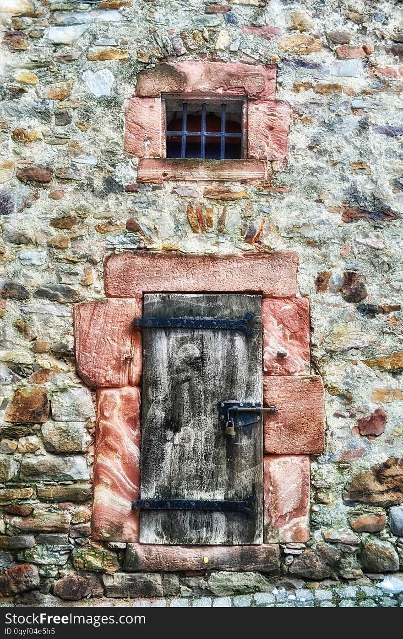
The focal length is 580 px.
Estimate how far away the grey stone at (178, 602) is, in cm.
341.8
